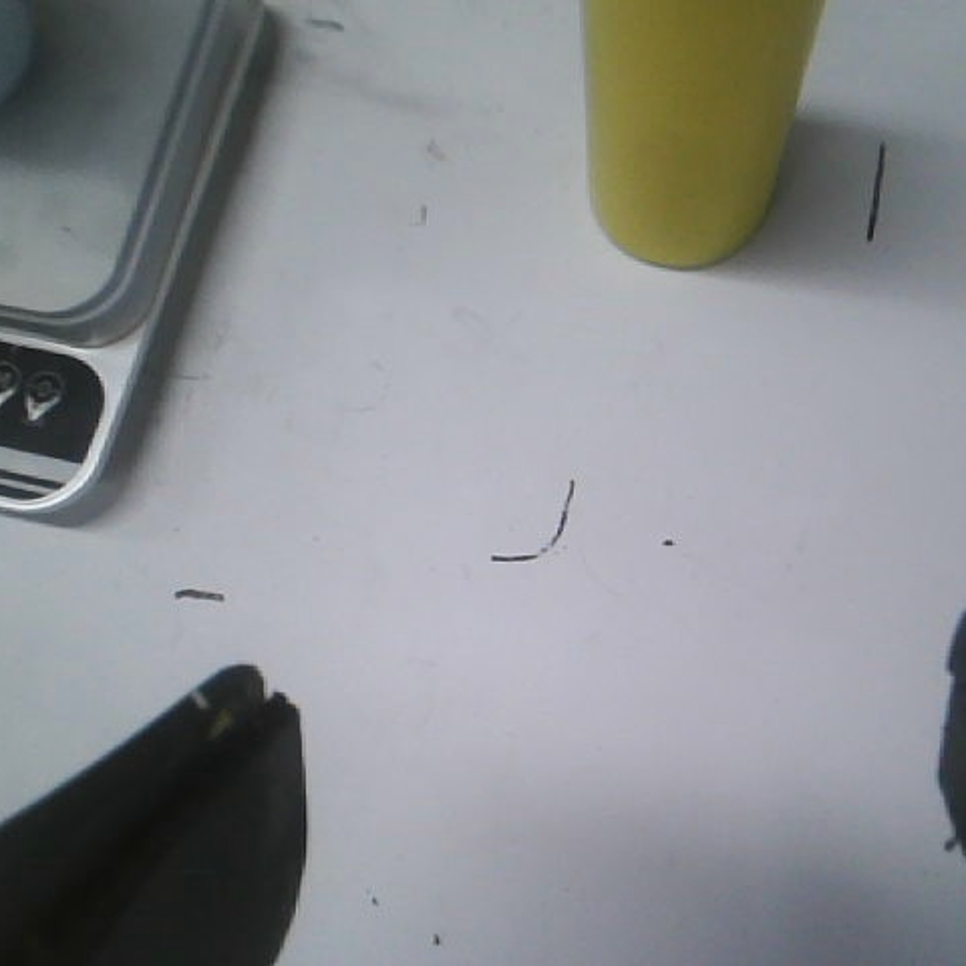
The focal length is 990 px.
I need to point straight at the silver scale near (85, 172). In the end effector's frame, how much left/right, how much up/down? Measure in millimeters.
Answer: Left: 164 millimeters / up: 45 millimeters
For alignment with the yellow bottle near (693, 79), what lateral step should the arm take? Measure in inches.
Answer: Right: 0.7 inches
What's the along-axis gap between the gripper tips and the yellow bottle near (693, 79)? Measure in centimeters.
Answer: About 15.4 centimeters
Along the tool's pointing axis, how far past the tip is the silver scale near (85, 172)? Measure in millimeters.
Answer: About 224 millimeters
